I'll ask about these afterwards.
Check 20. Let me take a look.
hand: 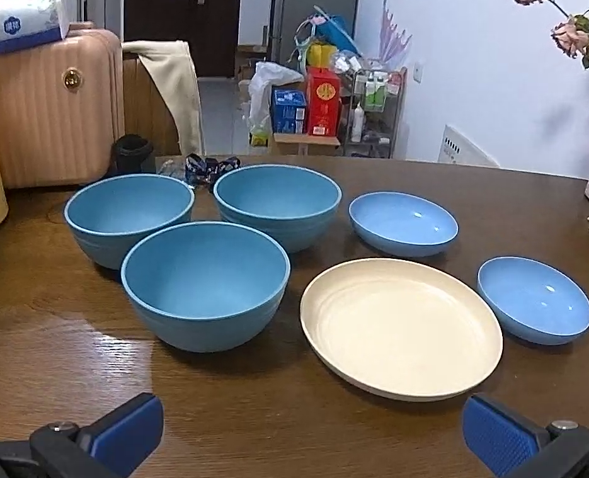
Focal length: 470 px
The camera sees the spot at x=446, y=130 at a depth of one hundred seventy-four centimetres.
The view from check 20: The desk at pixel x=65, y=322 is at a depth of forty-four centimetres.
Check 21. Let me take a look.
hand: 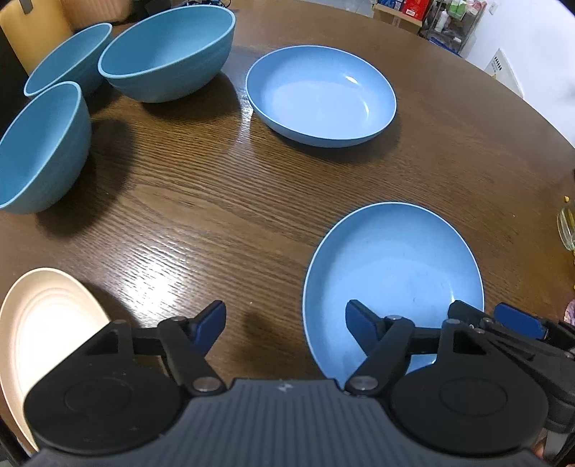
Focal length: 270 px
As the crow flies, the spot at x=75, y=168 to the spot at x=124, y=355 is twenty-one centimetres.
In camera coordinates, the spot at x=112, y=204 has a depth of twenty-one centimetres.
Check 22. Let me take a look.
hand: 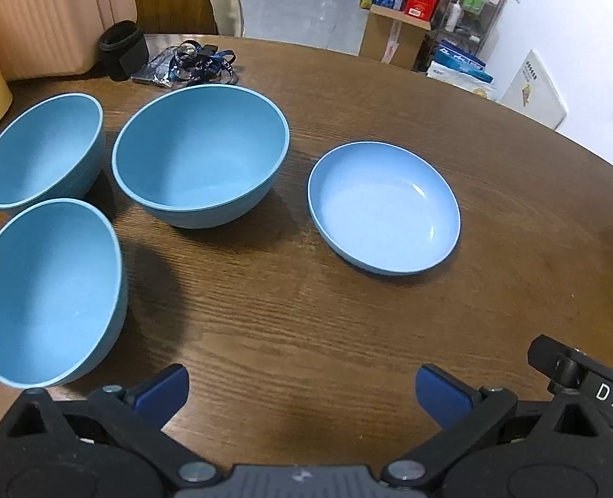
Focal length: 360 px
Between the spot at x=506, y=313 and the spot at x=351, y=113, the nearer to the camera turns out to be the spot at x=506, y=313.
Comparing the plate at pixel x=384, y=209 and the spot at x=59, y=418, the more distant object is the plate at pixel x=384, y=209.
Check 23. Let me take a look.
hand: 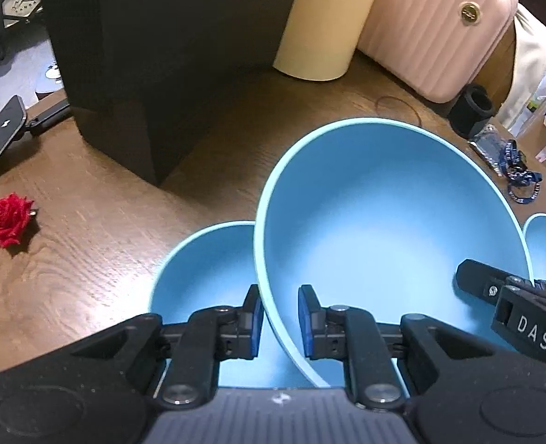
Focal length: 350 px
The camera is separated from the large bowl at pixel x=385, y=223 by twenty centimetres.
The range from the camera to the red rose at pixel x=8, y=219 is twenty-seven centimetres.
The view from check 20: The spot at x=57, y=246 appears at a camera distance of fifty-five centimetres.
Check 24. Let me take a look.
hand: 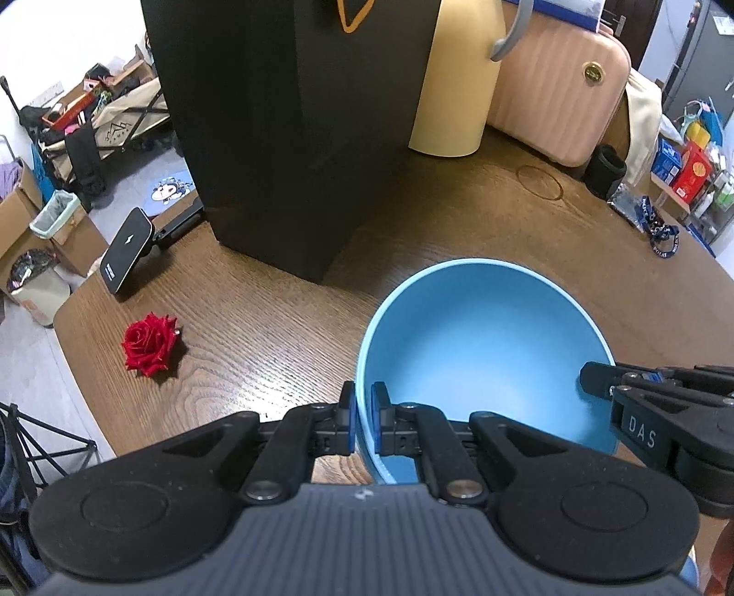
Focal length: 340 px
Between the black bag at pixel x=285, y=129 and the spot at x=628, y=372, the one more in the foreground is the spot at x=628, y=372.
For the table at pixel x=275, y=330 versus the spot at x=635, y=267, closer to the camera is the table at pixel x=275, y=330.
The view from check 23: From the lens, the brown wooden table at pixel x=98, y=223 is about thirty-two centimetres away.
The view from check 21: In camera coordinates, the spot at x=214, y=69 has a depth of twenty-two centimetres.
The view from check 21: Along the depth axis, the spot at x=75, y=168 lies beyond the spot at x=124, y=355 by twelve centimetres.
